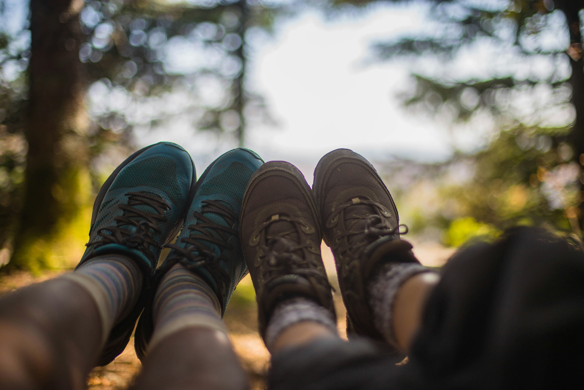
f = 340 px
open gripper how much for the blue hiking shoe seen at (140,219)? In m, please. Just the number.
0.114
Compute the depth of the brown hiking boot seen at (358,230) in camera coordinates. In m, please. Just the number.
0.417
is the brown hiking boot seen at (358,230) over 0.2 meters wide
No
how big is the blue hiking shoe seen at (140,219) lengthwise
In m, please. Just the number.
0.306
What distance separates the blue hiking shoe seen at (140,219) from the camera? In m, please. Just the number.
0.433
